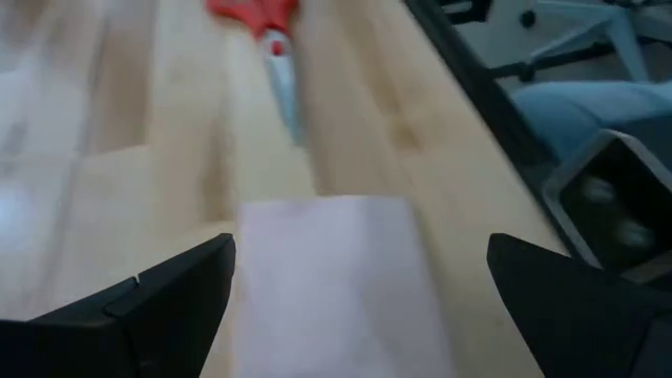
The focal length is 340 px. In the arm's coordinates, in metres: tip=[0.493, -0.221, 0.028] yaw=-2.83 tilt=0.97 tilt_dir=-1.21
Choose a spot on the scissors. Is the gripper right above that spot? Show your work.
Scissors: at (259, 17)
Spot straight below the gripper: (370, 290)
Error right in the image ≈ -0.074 m
Error up in the image ≈ 0.219 m
Image right, in the arm's axes = (cos(yaw), sin(yaw)) = (cos(-2.83), sin(-2.83)) = (-0.952, -0.307)
Image up, in the arm's axes = (-sin(yaw), cos(yaw)) = (0.307, -0.952)
Move = error right · image right + error up · image up = -0.074 · (-0.952, -0.307) + 0.219 · (0.307, -0.952) = (0.138, -0.186) m
New position = tip + move = (0.493, -0.221) + (0.138, -0.186) = (0.631, -0.407) m
Length of the move = √(0.138² + (-0.186)²) = 0.232 m
Lined up (within 0.02 m)? 0.232 ≥ 0.02, so no
